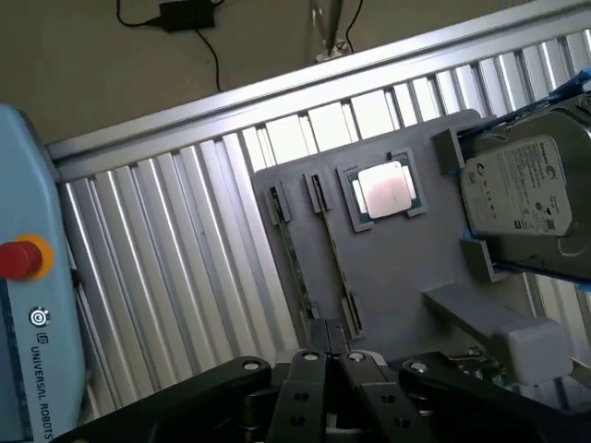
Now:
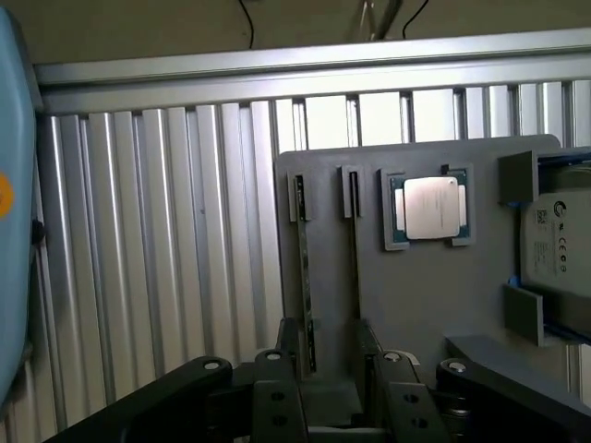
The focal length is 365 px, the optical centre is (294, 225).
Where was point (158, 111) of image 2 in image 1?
[149, 160]
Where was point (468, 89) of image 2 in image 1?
[395, 87]
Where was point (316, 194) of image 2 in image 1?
[290, 199]
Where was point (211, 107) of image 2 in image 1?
[192, 147]
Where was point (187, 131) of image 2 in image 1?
[177, 171]
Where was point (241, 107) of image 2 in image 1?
[215, 142]
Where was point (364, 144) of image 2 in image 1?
[321, 150]
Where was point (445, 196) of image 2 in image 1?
[393, 178]
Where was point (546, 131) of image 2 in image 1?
[467, 106]
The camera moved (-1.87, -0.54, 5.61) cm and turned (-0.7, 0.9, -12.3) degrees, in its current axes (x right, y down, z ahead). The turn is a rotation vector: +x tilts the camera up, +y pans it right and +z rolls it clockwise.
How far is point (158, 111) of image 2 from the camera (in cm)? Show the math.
Match in image 1: (149, 160)
Lens distortion: small
With the camera's turn undone = (149, 160) rotated by (0.7, -0.9, 12.3) degrees = (160, 125)
Shift in y = 125 − 111 = 14 px
Pixels from centre = 125 − 225 = -100 px
Depth = (focal length × move down − pixels from centre × move ahead) ÷ shift = (365 × (-0.54) − (-100) × 5.61) ÷ 14 = (-197.1 − (-561)) ÷ 14 = 363.9 ÷ 14 = 26.0 cm
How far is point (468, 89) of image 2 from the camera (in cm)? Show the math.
Match in image 1: (395, 87)
Lens distortion: small
With the camera's turn undone = (395, 87) rotated by (0.7, -0.9, 12.3) degrees = (417, 107)
Shift in x = 417 − 468 = -51 px
Pixels from centre = 417 − 294 = 123 px
Depth = (focal length × move right − pixels from centre × move ahead) ÷ shift = (365 × (-1.87) − 123 × 5.61) ÷ (-51) = (-682.55 − 690.03) ÷ (-51) = -1372.58 ÷ (-51) = 26.9 cm
